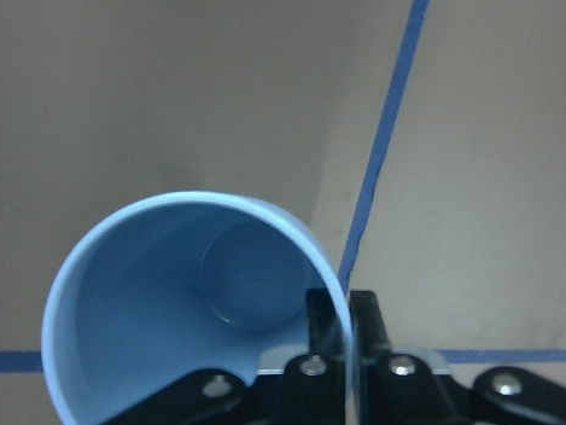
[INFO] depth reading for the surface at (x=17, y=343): 24.2 cm
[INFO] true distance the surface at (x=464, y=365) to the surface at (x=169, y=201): 29.1 cm
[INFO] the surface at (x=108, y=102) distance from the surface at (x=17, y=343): 10.8 cm
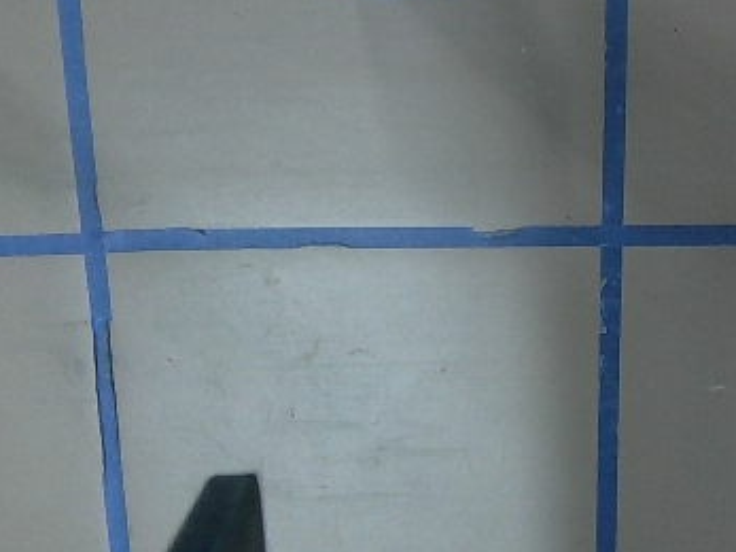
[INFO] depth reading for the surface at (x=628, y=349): 45.2 cm
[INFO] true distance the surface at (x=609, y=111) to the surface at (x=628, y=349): 11.0 cm
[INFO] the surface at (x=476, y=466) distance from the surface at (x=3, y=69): 28.1 cm
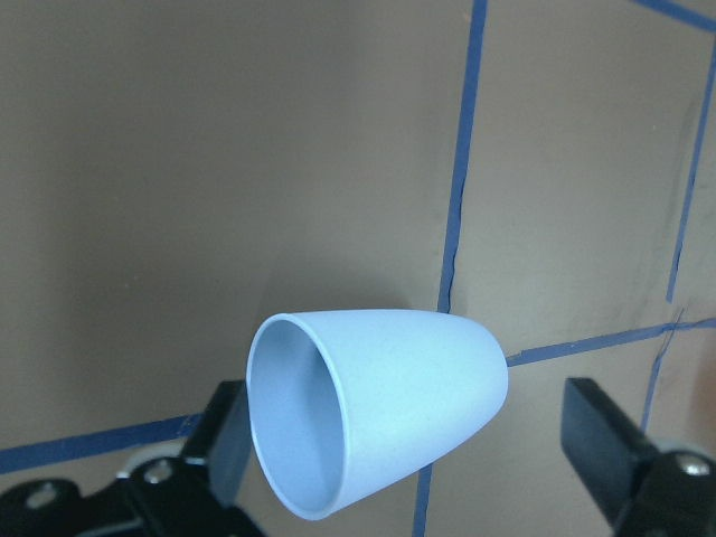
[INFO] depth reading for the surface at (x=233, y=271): 23.4 cm
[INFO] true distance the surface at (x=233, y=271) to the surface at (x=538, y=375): 23.3 cm
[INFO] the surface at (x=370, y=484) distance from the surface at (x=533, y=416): 21.4 cm
